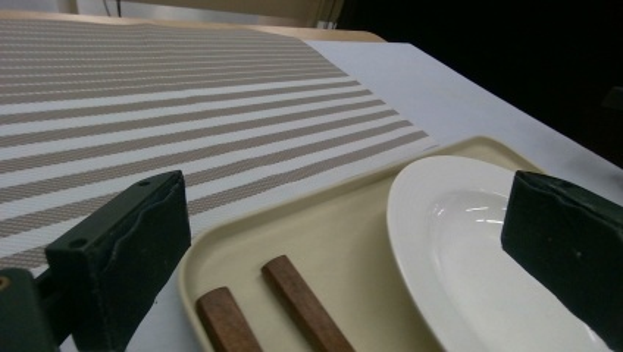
Prompt: What's the depth to the surface at (x=319, y=333), in millimeters?
Response: About 149 millimeters

Prompt: What's the depth to the surface at (x=152, y=321), in millimeters?
Response: About 143 millimeters

Prompt: What's the depth to the surface at (x=206, y=242), in millimeters?
Response: About 168 millimeters

